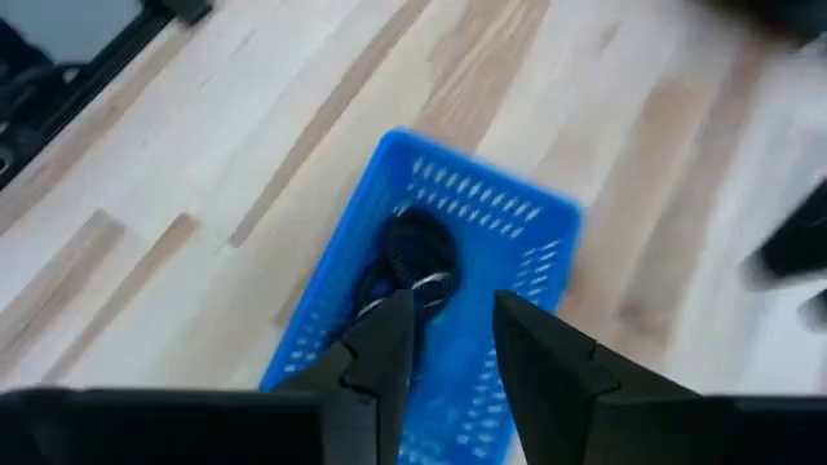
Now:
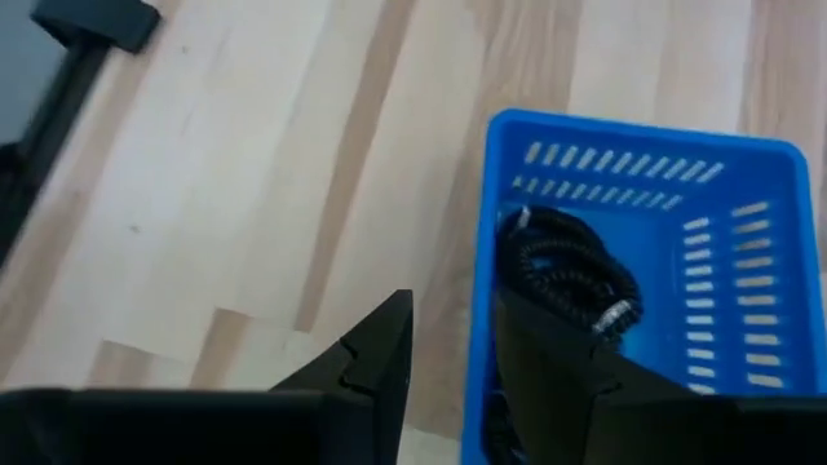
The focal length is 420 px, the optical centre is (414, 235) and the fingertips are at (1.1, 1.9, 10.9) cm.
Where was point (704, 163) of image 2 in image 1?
[529, 204]
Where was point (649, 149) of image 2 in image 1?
[492, 183]
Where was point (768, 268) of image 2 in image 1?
[544, 284]
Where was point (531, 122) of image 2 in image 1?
[414, 141]
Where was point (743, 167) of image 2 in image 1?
[550, 212]
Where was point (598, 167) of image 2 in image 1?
[464, 188]
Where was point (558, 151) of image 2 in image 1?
[433, 170]
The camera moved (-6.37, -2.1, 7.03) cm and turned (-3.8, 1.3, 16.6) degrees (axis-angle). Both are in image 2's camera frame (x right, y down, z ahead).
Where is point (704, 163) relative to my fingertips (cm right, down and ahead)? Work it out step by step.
Match in image 1: (529, 204)
Lens distortion: small
With the camera's turn undone = (529, 204) rotated by (3.8, -1.3, -16.6) degrees = (502, 146)
Disparity in x = 502 - 704 = -202 px
Pixels from centre = 502 - 414 = 88 px
Depth = (focal length * move right - pixels from centre * move ahead) / disparity = (420 * (-6.37) - 88 * 7.03) / (-202) = (-2675.4 - 618.64) / (-202) = -3294.04 / (-202) = 16.3 cm
Right of the camera = (x - centre x) * depth / focal length = (704 - 414) * 16.3 / 420 = 11.3 cm
Down from the camera = (y - centre y) * depth / focal length = (163 - 235) * 16.3 / 420 = -2.8 cm
From the fingertips = (right, down, depth) - fingertips = (11.3, -2.8, 16.3) - (1.1, 1.9, 10.9) = (10.2, -4.7, 5.4) cm
If I closed now, would that point be between the fingertips? no
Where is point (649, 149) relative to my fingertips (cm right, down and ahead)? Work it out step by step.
Match in image 1: (492, 183)
Lens distortion: small
With the camera's turn undone = (492, 183) rotated by (3.8, -1.3, -16.6) degrees = (461, 136)
Disparity in x = 461 - 649 = -188 px
Pixels from centre = 461 - 414 = 47 px
Depth = (focal length * move right - pixels from centre * move ahead) / disparity = (420 * (-6.37) - 47 * 7.03) / (-188) = (-2675.4 - 330.41) / (-188) = -3005.81 / (-188) = 16.0 cm
Right of the camera = (x - centre x) * depth / focal length = (649 - 414) * 16.0 / 420 = 9.0 cm
Down from the camera = (y - centre y) * depth / focal length = (149 - 235) * 16.0 / 420 = -3.3 cm
From the fingertips = (right, down, depth) - fingertips = (9.0, -3.3, 16.0) - (1.1, 1.9, 10.9) = (7.9, -5.2, 5.1) cm
If I closed now, would that point be between the fingertips? no
